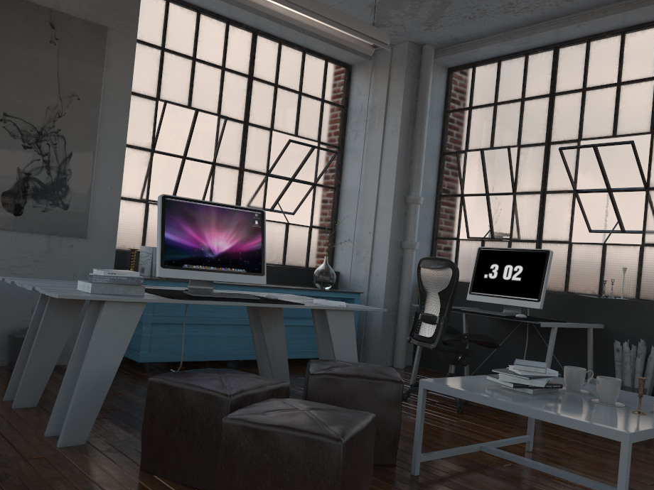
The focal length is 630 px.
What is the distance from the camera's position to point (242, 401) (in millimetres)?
2495

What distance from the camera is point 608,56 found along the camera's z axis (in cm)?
543

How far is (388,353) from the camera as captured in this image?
6.31m

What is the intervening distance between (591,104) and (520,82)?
0.80 m

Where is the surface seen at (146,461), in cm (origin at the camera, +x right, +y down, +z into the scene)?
(-75, 91, 261)

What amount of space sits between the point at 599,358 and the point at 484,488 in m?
2.68

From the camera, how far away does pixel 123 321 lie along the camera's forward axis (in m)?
3.03

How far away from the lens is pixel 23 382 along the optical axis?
345cm

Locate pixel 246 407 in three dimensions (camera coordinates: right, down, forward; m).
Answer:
(-0.29, 0.58, 2.24)

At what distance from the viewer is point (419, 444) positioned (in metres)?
2.91

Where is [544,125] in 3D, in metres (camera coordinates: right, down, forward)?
(2.01, -1.10, 5.83)

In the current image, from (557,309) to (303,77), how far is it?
3.40 meters

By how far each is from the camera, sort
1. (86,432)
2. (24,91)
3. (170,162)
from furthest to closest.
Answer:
(170,162) > (24,91) > (86,432)

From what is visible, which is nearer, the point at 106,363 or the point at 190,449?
the point at 190,449

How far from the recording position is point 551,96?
18.9 ft

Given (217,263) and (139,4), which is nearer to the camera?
(217,263)

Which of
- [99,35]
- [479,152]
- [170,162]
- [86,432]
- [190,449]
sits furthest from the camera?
[479,152]

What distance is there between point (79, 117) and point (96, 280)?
2.22 m

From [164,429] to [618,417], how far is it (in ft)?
5.93

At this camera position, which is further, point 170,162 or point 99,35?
point 170,162

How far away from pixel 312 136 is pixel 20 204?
308 cm

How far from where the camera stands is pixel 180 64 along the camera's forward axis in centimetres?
569

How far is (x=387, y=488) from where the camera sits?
269 centimetres
